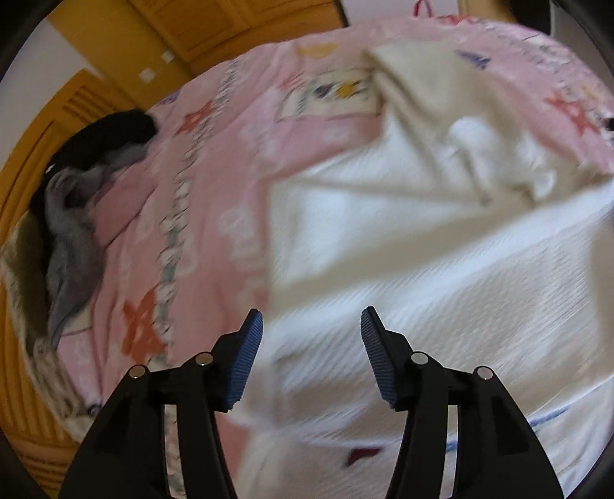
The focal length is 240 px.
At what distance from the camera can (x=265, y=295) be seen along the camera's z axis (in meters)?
0.25

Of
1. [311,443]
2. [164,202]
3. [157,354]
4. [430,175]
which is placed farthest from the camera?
[164,202]

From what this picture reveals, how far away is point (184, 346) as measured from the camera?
0.864ft

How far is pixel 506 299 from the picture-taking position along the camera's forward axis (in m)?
0.15

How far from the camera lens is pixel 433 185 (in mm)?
207

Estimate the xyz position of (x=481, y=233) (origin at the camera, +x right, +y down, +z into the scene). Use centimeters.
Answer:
(15.8, -2.0, 17.5)

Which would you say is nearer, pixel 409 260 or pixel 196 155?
pixel 409 260

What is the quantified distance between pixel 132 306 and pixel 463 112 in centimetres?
57.0

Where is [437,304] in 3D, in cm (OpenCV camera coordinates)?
(10.6, 4.1, 17.3)

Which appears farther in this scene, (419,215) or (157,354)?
(157,354)

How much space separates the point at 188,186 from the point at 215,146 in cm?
9.1

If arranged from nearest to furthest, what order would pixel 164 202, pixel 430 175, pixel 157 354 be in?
pixel 430 175
pixel 157 354
pixel 164 202

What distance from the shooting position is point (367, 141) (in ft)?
0.86

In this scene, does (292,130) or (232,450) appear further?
(292,130)

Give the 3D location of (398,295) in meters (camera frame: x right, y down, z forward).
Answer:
(0.075, 0.034, 0.188)

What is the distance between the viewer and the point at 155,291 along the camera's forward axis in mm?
309

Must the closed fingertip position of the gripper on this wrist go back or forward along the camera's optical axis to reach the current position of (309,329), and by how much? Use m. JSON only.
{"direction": "forward", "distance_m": 0.073}

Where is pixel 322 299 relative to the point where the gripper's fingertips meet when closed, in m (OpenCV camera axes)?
(0.012, 0.006, 0.079)

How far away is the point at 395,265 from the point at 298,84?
1.314 ft

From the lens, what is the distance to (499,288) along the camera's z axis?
15.5 centimetres

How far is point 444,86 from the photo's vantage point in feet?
0.73

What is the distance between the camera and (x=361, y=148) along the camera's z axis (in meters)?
0.26

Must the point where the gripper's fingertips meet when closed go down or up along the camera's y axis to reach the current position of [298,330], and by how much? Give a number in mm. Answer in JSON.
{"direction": "down", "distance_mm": 33}

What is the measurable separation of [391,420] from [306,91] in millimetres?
485

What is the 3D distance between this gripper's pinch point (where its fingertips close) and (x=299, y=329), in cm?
8.2

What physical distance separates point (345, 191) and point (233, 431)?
0.964ft

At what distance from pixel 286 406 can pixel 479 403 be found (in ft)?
0.58
